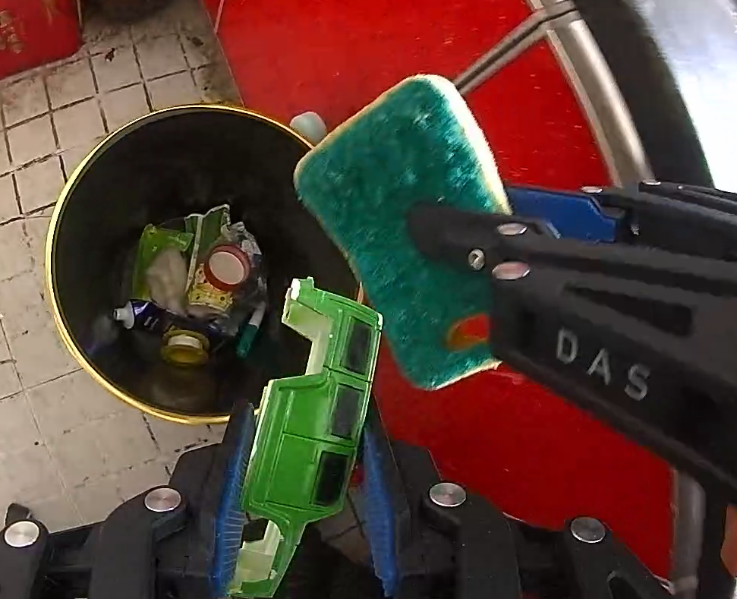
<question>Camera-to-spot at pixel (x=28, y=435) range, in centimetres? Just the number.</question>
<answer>66.7</answer>
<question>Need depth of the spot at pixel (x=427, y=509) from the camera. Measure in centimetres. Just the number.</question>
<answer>7.8</answer>
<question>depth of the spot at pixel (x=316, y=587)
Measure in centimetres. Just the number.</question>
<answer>52.6</answer>
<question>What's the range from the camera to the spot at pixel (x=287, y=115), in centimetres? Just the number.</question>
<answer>61.1</answer>
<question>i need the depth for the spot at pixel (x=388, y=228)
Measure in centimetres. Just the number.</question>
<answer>15.7</answer>
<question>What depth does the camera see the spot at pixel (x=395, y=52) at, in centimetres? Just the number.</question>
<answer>36.1</answer>
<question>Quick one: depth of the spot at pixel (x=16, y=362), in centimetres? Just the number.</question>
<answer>66.9</answer>
